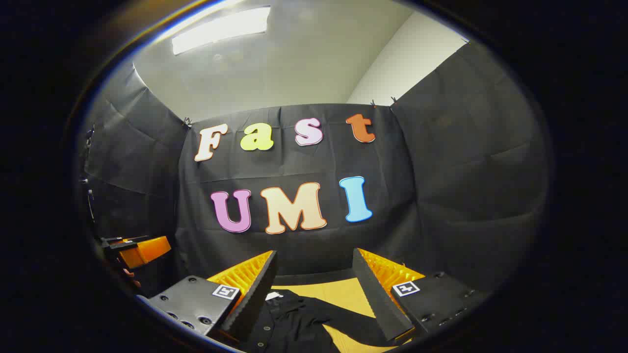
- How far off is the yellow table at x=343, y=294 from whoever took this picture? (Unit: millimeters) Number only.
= 590
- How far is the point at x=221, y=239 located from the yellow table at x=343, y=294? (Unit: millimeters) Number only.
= 827
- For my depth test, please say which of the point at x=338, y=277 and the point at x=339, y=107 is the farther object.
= point at x=339, y=107
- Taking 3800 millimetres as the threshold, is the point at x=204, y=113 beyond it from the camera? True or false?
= false
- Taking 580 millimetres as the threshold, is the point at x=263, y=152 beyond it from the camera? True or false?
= true
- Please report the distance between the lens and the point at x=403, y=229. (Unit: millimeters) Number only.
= 955
